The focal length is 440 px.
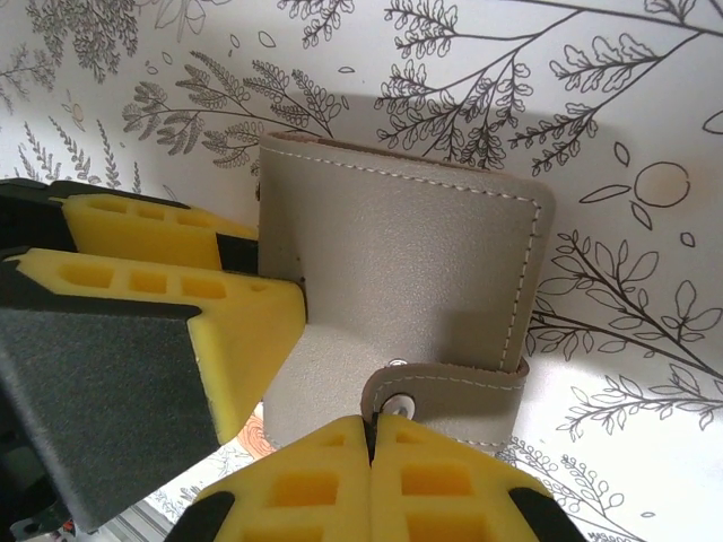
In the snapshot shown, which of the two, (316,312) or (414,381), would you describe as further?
(316,312)

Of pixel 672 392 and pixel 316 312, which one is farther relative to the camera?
pixel 316 312

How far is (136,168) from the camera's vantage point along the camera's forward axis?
0.181m

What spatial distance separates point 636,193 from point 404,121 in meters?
0.054

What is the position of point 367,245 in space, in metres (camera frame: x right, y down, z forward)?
(0.001, -0.006, 0.105)

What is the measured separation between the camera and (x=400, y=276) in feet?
0.337

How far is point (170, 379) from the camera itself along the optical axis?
0.091 m

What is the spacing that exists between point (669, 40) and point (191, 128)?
13.9 cm

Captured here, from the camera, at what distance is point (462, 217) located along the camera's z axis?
0.091 m

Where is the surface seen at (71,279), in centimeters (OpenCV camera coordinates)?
(-6.2, 0.2, 9.3)

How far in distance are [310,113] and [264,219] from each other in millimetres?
33

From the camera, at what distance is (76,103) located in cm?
19.2

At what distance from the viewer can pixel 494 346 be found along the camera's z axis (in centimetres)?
9.7

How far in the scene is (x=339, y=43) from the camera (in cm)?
11.4

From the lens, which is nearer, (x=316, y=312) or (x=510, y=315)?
(x=510, y=315)

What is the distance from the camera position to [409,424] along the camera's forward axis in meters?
0.085

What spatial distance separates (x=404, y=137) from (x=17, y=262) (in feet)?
0.292

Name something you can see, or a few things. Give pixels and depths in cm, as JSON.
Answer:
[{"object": "snap strap", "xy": [463, 382], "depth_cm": 9.8}, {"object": "card holder", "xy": [407, 260], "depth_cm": 10.0}]
